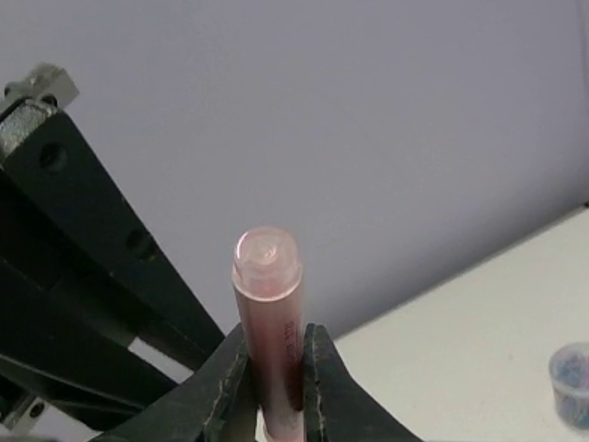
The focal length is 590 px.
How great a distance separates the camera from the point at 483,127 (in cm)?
74.3

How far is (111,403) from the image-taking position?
17.2 centimetres

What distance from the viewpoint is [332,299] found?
76.7cm

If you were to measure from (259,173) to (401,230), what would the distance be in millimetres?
209

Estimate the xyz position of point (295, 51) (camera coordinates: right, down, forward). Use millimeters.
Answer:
(1, -177, 637)

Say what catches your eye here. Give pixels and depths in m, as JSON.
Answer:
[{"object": "pink barrel", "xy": [272, 313], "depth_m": 0.105}, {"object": "jar", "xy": [588, 382], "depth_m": 0.510}]

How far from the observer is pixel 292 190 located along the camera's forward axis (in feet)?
2.276

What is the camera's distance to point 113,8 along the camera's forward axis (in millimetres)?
567

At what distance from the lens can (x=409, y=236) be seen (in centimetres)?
76.9

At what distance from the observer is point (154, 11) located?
1.899ft

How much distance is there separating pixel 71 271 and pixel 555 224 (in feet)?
2.548

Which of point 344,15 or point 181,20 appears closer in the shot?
point 181,20

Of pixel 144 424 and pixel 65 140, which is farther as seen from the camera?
pixel 65 140

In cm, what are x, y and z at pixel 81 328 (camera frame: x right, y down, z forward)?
(-5.5, 2.8, 15.3)

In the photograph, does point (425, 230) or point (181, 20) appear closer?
point (181, 20)

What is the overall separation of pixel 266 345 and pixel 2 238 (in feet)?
0.273

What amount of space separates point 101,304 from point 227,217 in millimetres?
507

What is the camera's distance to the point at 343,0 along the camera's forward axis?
0.633 meters
